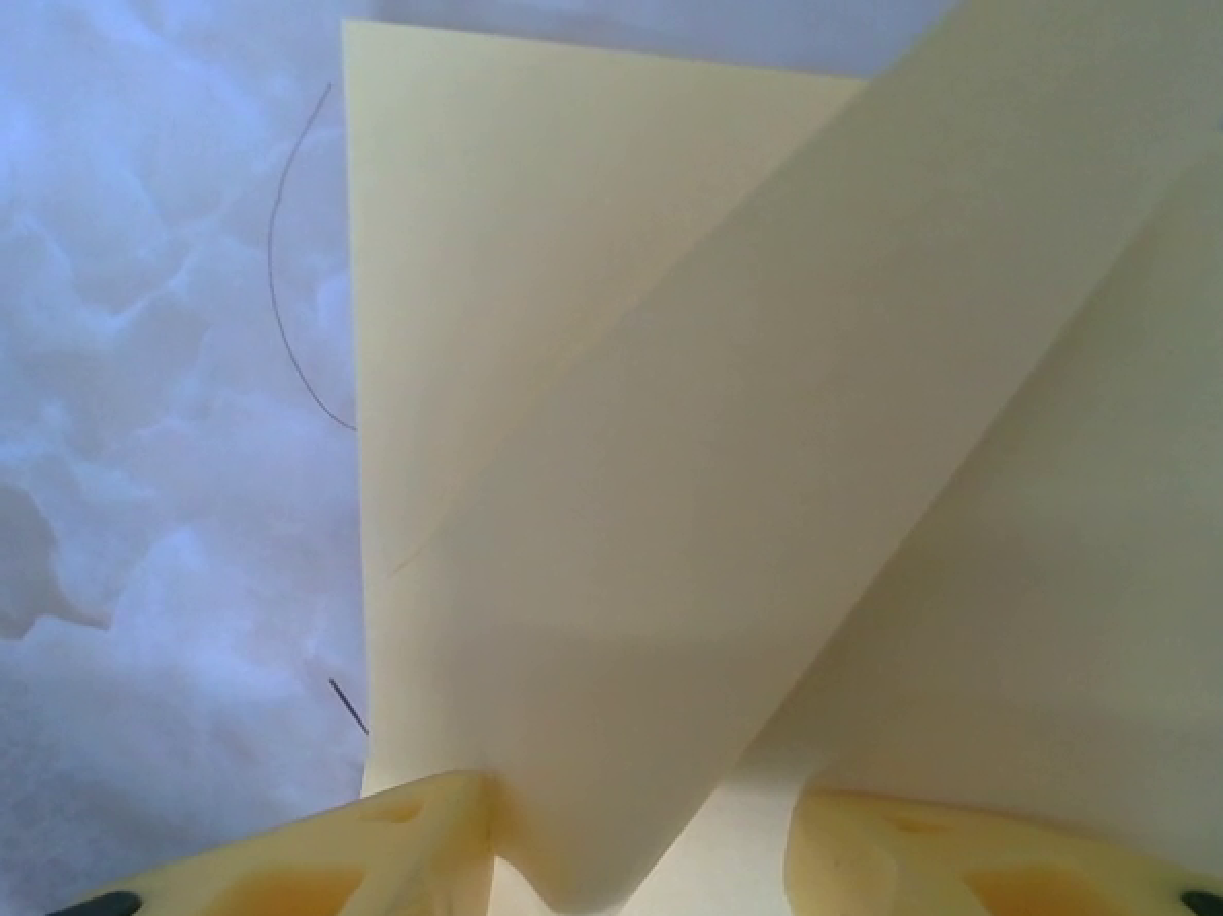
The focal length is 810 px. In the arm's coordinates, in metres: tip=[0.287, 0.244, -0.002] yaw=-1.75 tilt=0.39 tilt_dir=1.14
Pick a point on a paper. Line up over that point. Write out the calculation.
Paper: at (655, 437)
Going straight down, the gripper lands at: (664, 808)
Error right in the image ~ 0.001 m
Error up in the image ~ 0.046 m
Image right, in the arm's axes = (cos(yaw), sin(yaw)) = (cos(-1.75), sin(-1.75)) = (-0.178, -0.984)
Image up, in the arm's axes = (-sin(yaw), cos(yaw)) = (0.984, -0.178)
Move = error right * image right + error up * image up = 0.001 * (-0.178, -0.984) + 0.046 * (0.984, -0.178) = (0.045, -0.009) m
Target = tip + move = (0.287, 0.244) + (0.045, -0.009) = (0.332, 0.235) m
Distance to move = sqrt(0.045**2 + (-0.009)**2) = 0.046 m
Lined up already (within 0.02 m)? 0.046 >= 0.02, so no
